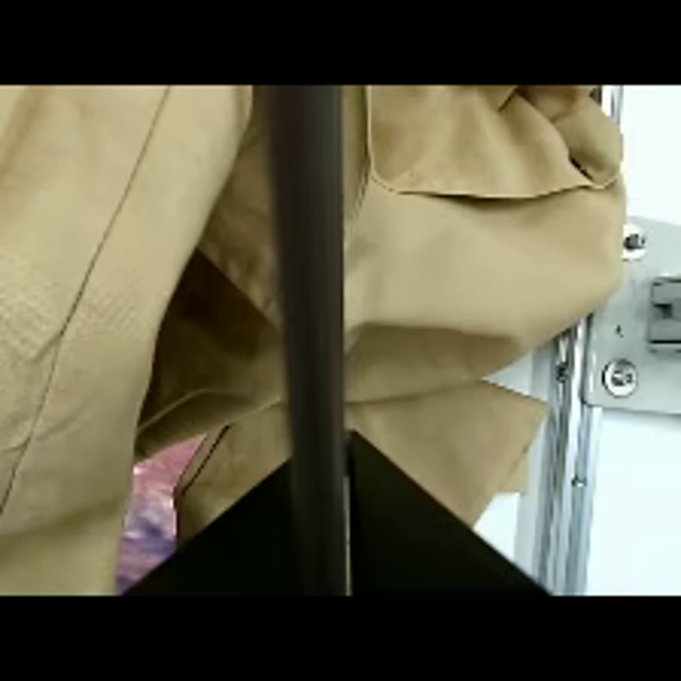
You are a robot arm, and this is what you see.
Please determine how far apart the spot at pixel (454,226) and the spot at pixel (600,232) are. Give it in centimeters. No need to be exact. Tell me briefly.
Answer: It's about 6 cm.
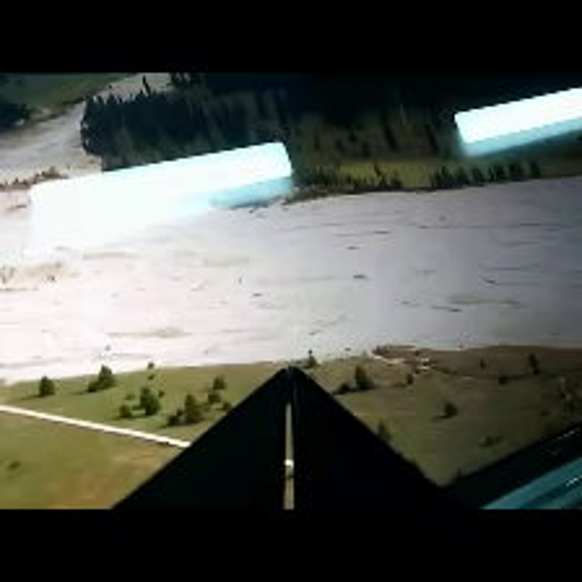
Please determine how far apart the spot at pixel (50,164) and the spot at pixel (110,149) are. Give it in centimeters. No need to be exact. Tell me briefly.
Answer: It's about 5 cm.
